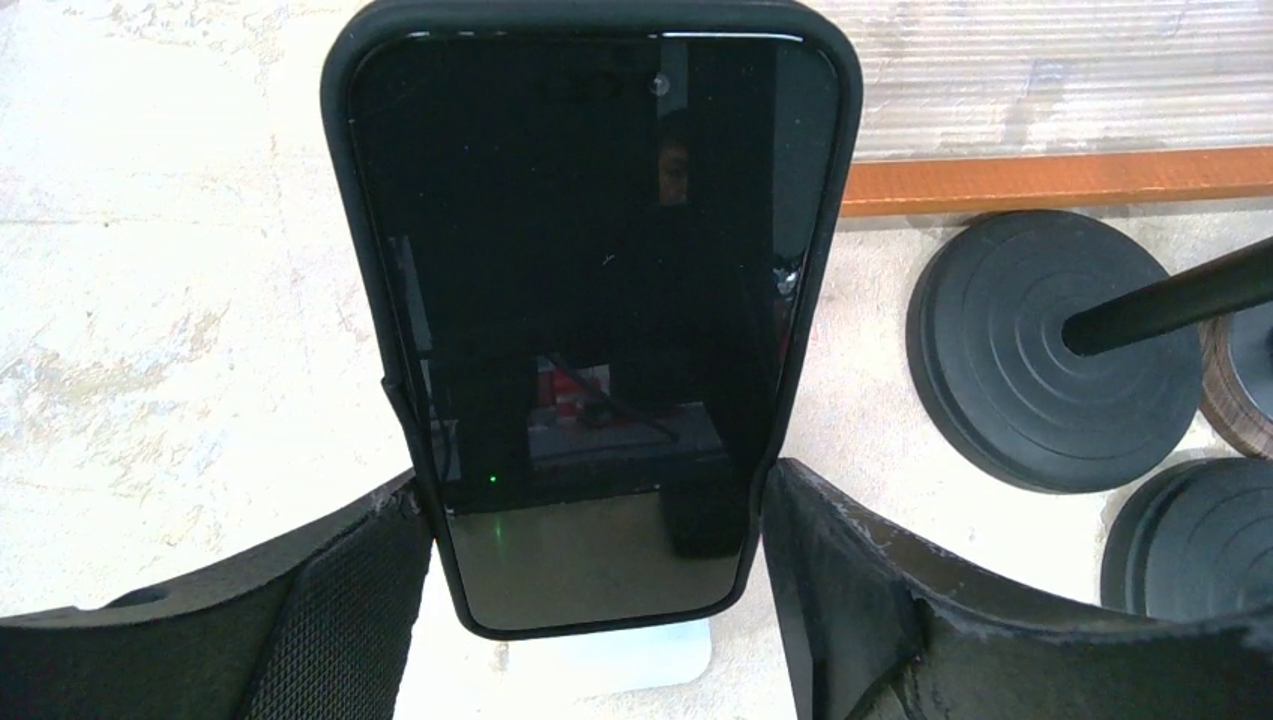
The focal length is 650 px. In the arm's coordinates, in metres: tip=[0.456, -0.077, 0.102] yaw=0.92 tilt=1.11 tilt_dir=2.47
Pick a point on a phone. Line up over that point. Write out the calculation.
Phone: pixel (595, 149)
Spot straight below the gripper: (612, 475)
Offset right in the picture ≈ -0.005 m
Offset up in the picture ≈ 0.039 m
Picture right, in the arm's axes = (cos(yaw), sin(yaw)) = (cos(0.92), sin(0.92)) = (0.606, 0.796)
Picture up, in the arm's axes = (-sin(yaw), cos(yaw)) = (-0.796, 0.606)
Move = offset right × picture right + offset up × picture up = -0.005 × (0.606, 0.796) + 0.039 × (-0.796, 0.606) = (-0.034, 0.020) m
Goal = tip + move = (0.456, -0.077) + (-0.034, 0.020) = (0.422, -0.057) m
Distance to move = √((-0.034)² + 0.020²) = 0.039 m
Lined up before the move (within 0.02 m)? 0.039 ≥ 0.02, so no
